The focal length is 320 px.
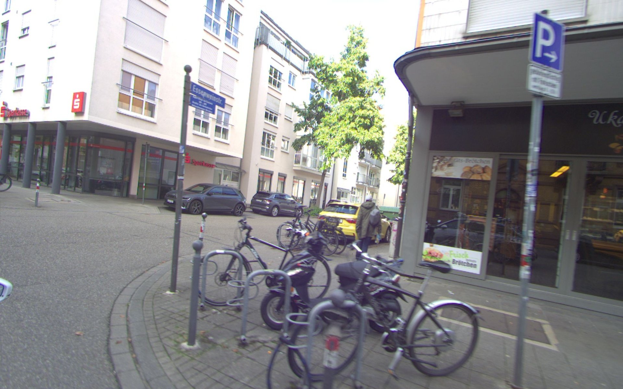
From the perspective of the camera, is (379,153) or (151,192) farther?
(379,153)

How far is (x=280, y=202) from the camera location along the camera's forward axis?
850 inches

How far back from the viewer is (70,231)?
756cm

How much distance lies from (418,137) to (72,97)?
14.7 meters

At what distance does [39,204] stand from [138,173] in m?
6.26

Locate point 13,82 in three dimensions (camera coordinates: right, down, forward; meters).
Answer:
(-16.04, -6.23, 17.13)

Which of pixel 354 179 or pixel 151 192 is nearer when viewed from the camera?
pixel 151 192

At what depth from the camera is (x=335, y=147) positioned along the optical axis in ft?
78.9

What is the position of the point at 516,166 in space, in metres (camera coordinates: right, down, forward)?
(6.38, -1.12, 10.06)

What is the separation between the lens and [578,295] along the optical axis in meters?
5.28

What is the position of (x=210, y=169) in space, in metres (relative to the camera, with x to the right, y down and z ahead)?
(-7.03, -2.26, 21.91)

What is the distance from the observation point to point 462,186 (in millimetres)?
6397

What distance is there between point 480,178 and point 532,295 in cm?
215

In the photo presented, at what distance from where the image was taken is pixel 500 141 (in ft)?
19.2

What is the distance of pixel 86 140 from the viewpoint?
16542 mm

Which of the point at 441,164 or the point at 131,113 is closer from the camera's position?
the point at 441,164

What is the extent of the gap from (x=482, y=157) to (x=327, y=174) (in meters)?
27.9

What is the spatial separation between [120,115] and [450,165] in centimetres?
1402

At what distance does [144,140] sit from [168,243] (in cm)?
1240

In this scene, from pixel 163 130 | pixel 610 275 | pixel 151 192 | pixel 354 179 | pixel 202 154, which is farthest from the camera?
pixel 354 179

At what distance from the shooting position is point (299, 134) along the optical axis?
29565 millimetres

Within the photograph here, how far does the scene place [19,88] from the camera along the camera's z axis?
16.9 metres

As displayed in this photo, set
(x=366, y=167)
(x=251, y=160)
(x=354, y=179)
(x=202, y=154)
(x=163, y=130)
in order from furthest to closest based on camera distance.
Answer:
(x=366, y=167) → (x=354, y=179) → (x=251, y=160) → (x=202, y=154) → (x=163, y=130)
